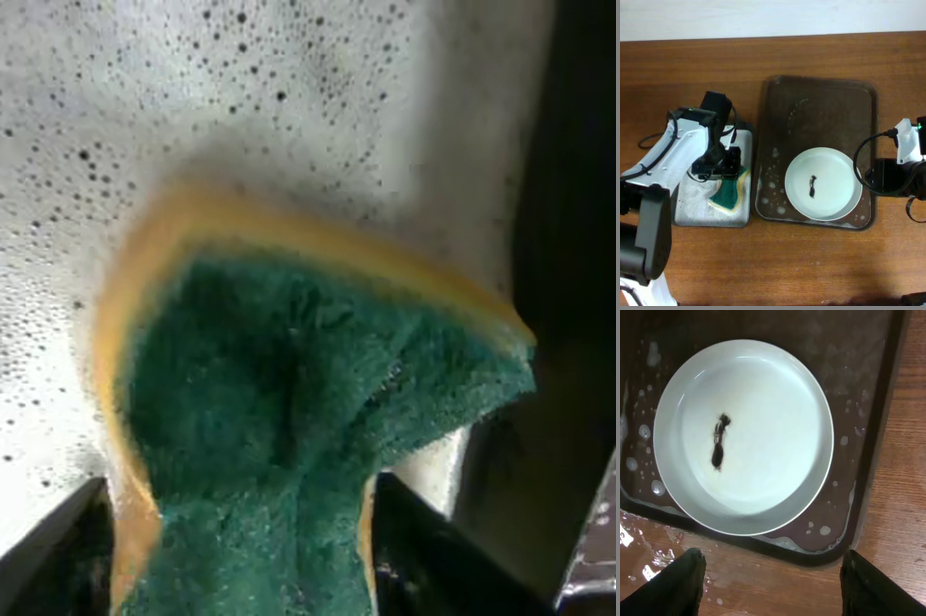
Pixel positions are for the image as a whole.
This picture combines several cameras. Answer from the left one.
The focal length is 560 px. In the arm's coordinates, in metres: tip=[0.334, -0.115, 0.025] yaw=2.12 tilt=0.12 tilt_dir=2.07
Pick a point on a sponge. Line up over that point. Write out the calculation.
Sponge: pixel (296, 394)
Spot straight below the gripper: (241, 506)
Gap right in the image ≈ 0.009 m
Gap up in the image ≈ 0.021 m
Image right, in the arm's axes = (cos(yaw), sin(yaw)) = (cos(2.12), sin(2.12)) = (-0.522, 0.853)
Image up, in the arm's axes = (-sin(yaw), cos(yaw)) = (-0.853, -0.522)
Move = gap right × image right + gap up × image up = 0.009 × (-0.522, 0.853) + 0.021 × (-0.853, -0.522) = (-0.023, -0.003) m
New position = tip + move = (0.334, -0.115) + (-0.023, -0.003) = (0.311, -0.118) m
Length of the move = √((-0.023)² + (-0.003)²) = 0.023 m
Lined up before the move (within 0.02 m)? 0.023 ≥ 0.02, so no
